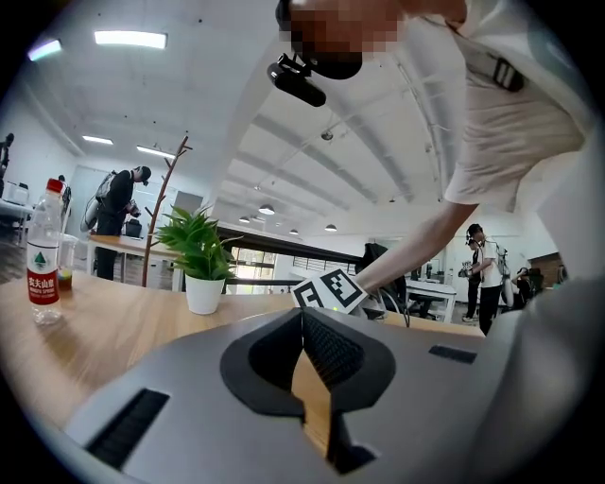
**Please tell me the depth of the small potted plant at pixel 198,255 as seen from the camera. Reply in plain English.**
As far as I can tell, the small potted plant at pixel 198,255 is 0.31 m from the camera.

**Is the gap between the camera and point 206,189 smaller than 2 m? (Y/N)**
N

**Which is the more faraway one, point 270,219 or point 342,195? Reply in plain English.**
When point 270,219 and point 342,195 are compared by camera distance, the farther is point 270,219.

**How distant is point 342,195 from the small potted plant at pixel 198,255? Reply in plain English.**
A straight line from the small potted plant at pixel 198,255 to point 342,195 would be 6.10 m long.

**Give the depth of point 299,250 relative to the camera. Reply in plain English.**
The camera sees point 299,250 at a depth of 0.94 m.

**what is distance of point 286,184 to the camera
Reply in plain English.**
The z-distance from the camera to point 286,184 is 5.28 m.

